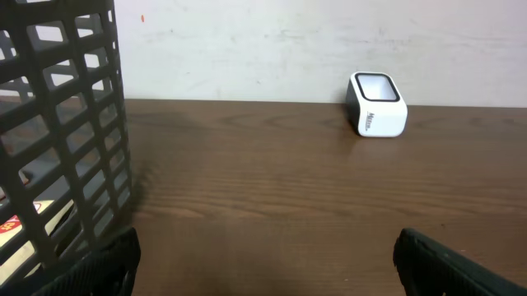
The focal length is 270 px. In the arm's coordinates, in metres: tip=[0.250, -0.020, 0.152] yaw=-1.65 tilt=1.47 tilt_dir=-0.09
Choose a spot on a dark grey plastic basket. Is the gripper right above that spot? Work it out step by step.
Dark grey plastic basket: pixel (64, 134)
Spot straight below the gripper: below the picture
Gap right in the picture: about -0.127 m
Gap up in the picture: about 0.085 m
Picture right, in the arm's axes = (cos(yaw), sin(yaw)) = (cos(-1.65), sin(-1.65)) = (-0.079, -0.997)
Picture up, in the arm's axes = (-sin(yaw), cos(yaw)) = (0.997, -0.079)
Move = gap right * picture right + gap up * picture up = -0.127 * (-0.079, -0.997) + 0.085 * (0.997, -0.079) = (0.095, 0.120) m
Target = tip + move = (0.250, -0.020) + (0.095, 0.120) = (0.345, 0.100) m
Distance to move = sqrt(0.095^2 + 0.120^2) = 0.153 m
Lined up (within 0.02 m)? 0.153 >= 0.02, so no
